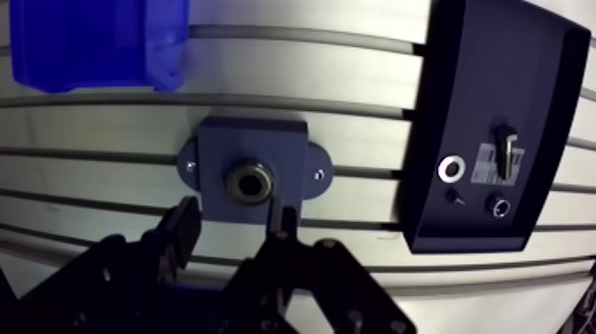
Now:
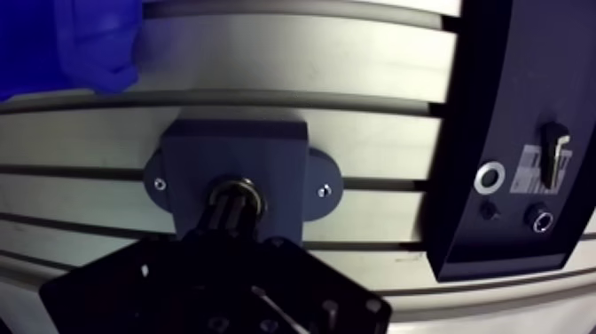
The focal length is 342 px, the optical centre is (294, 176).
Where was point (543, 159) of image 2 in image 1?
[498, 155]
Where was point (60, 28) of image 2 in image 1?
[147, 42]
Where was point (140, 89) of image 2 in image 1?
[182, 91]
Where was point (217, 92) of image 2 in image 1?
[241, 97]
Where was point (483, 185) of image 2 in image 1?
[447, 174]
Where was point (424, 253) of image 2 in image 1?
[401, 233]
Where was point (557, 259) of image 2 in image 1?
[517, 242]
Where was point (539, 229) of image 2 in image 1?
[498, 214]
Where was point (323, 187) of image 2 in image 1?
[318, 172]
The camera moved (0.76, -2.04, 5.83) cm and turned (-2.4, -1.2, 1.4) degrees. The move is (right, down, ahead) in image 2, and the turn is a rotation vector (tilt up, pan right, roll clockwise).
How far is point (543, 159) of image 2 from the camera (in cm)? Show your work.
Same point in image 1: (498, 155)
Lens distortion: too large to triangulate
Estimated depth ≈ 18.3 cm
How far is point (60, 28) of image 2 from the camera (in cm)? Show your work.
Same point in image 1: (147, 42)
Lens distortion: too large to triangulate
Estimated depth ≈ 8.6 cm
